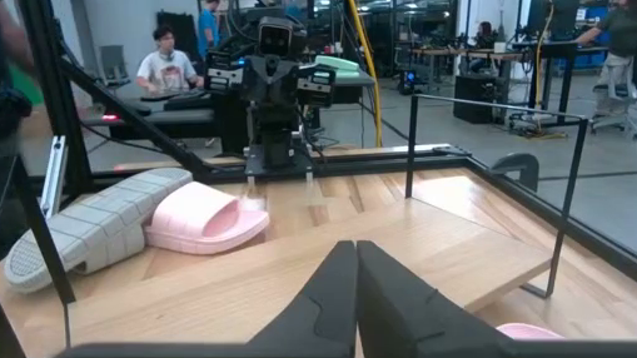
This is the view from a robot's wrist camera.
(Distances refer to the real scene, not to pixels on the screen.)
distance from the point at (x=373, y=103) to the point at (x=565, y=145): 3.612 m
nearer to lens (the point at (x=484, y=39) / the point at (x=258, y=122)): the point at (x=258, y=122)
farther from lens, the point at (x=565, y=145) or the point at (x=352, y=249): the point at (x=565, y=145)
